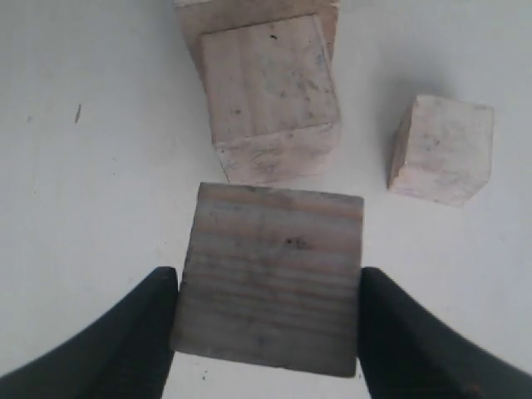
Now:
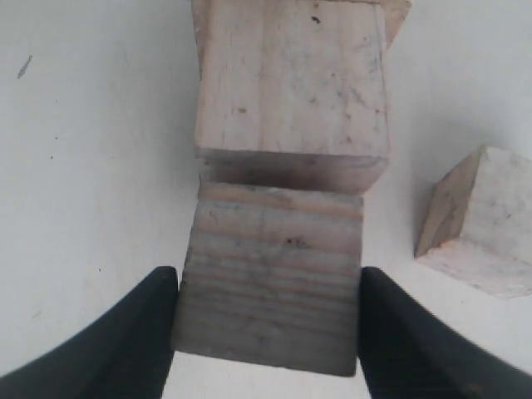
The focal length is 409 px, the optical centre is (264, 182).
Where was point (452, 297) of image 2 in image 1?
[420, 210]
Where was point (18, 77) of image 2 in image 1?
[76, 121]
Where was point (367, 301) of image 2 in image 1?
on the gripper
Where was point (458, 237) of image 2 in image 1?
[404, 164]
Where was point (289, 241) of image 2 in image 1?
moved
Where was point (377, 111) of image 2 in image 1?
[327, 92]
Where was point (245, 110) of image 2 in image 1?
[240, 111]
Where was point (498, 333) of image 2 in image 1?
[458, 229]
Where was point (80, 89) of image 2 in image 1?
[120, 120]
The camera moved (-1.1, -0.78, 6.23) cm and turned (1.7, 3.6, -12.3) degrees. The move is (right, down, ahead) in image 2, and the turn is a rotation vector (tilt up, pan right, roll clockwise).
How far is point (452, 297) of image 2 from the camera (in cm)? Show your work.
Match in image 1: (420, 210)
Lens distortion: small
Corrected for the turn = (420, 210) rotated by (-1.7, -3.6, 12.3) degrees = (381, 251)
Shift in x = 381 - 452 = -71 px
Pixels from centre = 381 - 264 = 117 px
Depth = (focal length × move right - pixels from centre × move ahead) / shift = (409 × (-1.1) - 117 × 6.23) / (-71) = (-449.9 - 728.91) / (-71) = -1178.81 / (-71) = 16.6 cm
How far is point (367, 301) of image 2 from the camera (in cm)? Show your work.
Match in image 1: it moves with the camera, so can't triangulate
Estimated depth ≈ 10.7 cm
